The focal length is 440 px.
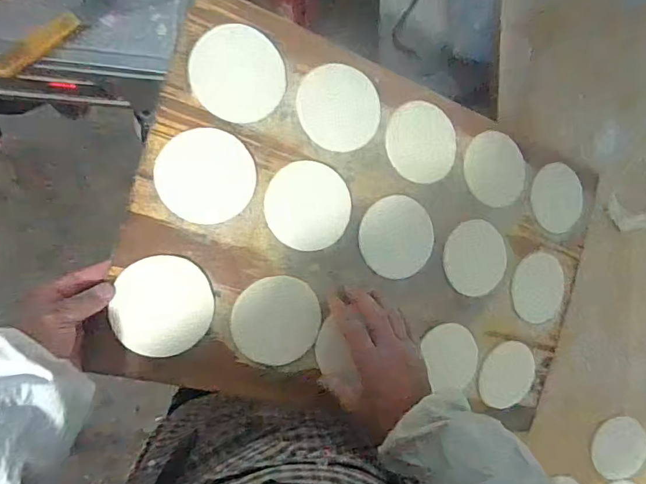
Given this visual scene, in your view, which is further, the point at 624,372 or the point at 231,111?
the point at 624,372

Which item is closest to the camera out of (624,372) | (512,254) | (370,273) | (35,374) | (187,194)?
(35,374)

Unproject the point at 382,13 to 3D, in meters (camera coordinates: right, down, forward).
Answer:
(0.136, -0.522, 1.014)

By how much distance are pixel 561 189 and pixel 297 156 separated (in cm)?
36.2

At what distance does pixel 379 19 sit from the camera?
40.52 inches

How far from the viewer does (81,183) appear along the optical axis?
1.164 meters

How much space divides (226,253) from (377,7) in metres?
0.840

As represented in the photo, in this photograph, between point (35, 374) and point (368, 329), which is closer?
point (35, 374)

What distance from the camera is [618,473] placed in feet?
2.106

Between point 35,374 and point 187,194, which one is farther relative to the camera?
point 187,194

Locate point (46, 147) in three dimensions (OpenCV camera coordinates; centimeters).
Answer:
(-66.8, -22.8, 111.1)

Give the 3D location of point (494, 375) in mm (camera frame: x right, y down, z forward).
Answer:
(228, 176, 575)

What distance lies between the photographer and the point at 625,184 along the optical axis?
62.2cm

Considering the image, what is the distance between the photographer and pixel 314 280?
490 mm

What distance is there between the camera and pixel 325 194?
1.602 ft

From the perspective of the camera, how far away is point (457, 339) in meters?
0.549

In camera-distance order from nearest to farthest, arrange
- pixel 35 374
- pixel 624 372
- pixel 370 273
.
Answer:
pixel 35 374 < pixel 370 273 < pixel 624 372

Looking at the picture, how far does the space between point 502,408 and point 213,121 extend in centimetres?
50.5

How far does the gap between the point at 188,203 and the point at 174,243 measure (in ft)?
0.137

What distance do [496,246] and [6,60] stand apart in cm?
61.2

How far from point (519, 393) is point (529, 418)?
0.045m

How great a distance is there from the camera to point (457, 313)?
1.800ft

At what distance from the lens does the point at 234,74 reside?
1.482ft
